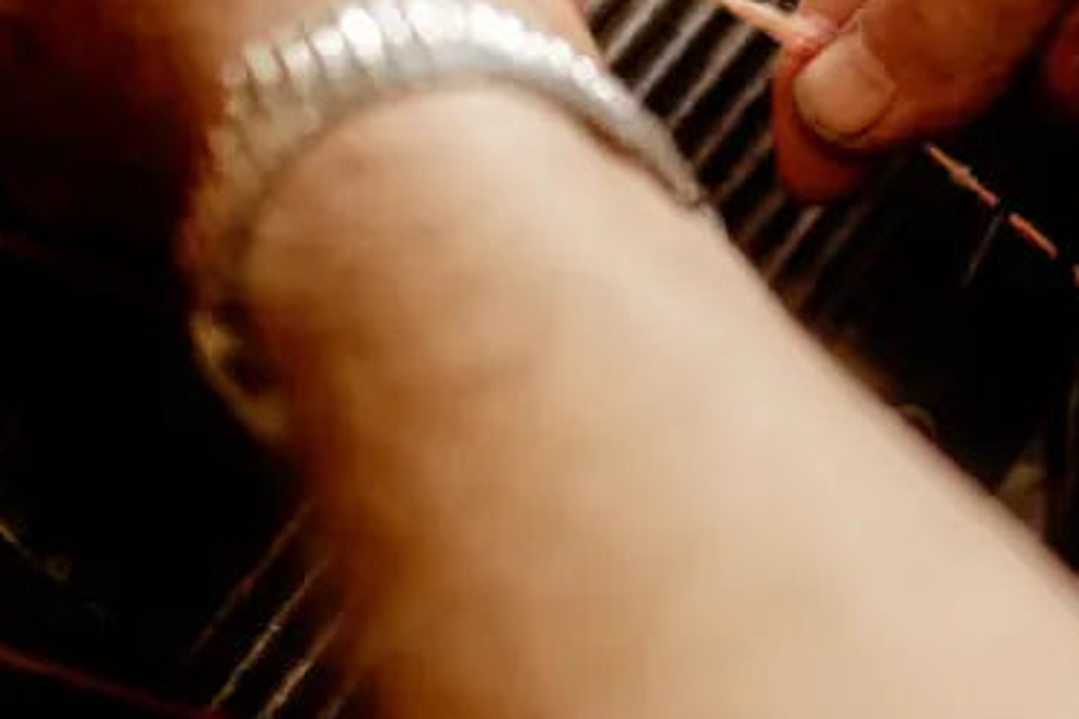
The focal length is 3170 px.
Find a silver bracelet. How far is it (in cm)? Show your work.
Position in the image: (343, 88)
Endpoints: (181, 250), (558, 36)
Size in pixels = √((558 − 181)² + (250 − 36)²) = 434 px
Physical size ≈ 5.5 cm
Distance from the camera = focal length × physical size / size in pixels = 3170 × 5.5 / 434 = 40.2 cm
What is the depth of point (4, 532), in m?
0.486
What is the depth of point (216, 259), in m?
0.399
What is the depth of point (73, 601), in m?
0.483
